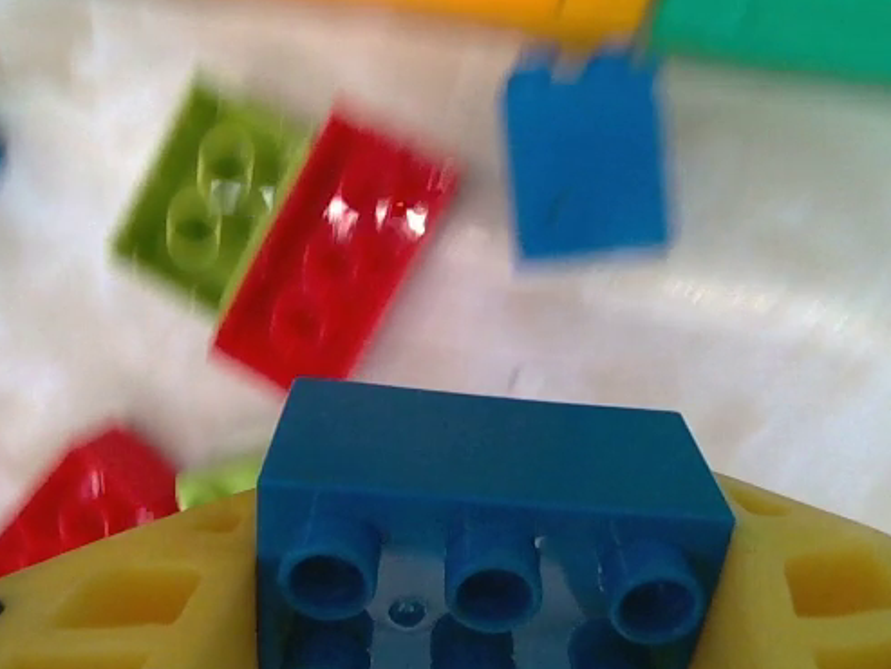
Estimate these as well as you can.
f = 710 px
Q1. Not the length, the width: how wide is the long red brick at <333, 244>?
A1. 3.2 centimetres

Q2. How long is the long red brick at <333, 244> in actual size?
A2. 6.2 centimetres

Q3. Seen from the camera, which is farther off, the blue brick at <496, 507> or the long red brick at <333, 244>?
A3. the long red brick

